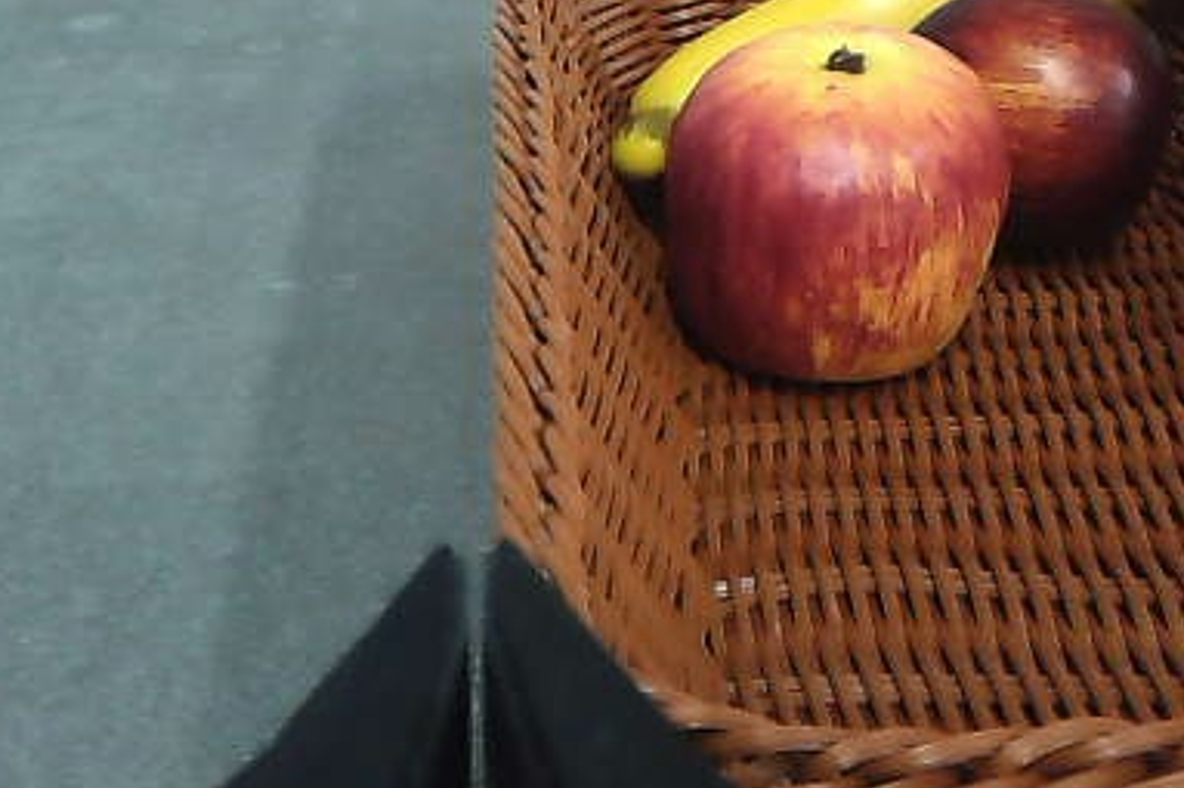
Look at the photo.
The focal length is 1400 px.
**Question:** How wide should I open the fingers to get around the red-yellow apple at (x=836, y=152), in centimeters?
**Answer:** approx. 6.8 centimetres

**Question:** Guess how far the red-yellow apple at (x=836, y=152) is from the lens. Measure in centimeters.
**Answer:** approx. 27.0 centimetres

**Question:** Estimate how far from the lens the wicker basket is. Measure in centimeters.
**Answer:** approx. 25.4 centimetres

